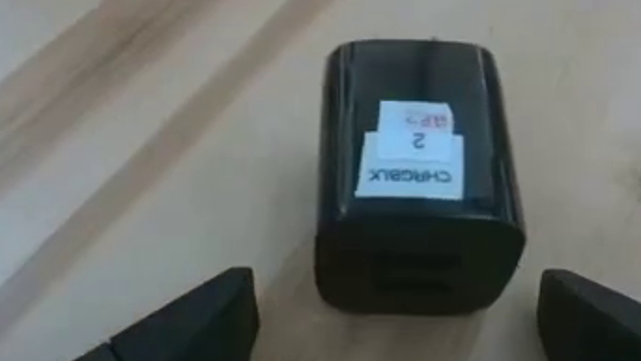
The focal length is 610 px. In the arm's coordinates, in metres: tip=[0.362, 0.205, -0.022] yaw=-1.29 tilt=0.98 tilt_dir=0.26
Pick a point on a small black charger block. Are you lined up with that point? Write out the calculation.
Small black charger block: at (419, 242)
Where the gripper would land if it went straight down: (401, 292)
Error right in the image: about 0.000 m
Error up in the image: about -0.002 m
Image right, in the arm's axes = (cos(yaw), sin(yaw)) = (cos(-1.29), sin(-1.29)) = (0.277, -0.961)
Image up, in the arm's axes = (-sin(yaw), cos(yaw)) = (0.961, 0.277)
Move = error right * image right + error up * image up = 0.000 * (0.277, -0.961) + (-0.002) * (0.961, 0.277) = (-0.002, -0.001) m
Target = tip + move = (0.362, 0.205) + (-0.002, -0.001) = (0.360, 0.204) m
Distance to move = sqrt((-0.002)^2 + (-0.001)^2) = 0.002 m
Lined up (within 0.02 m)? 0.002 < 0.02, so yes
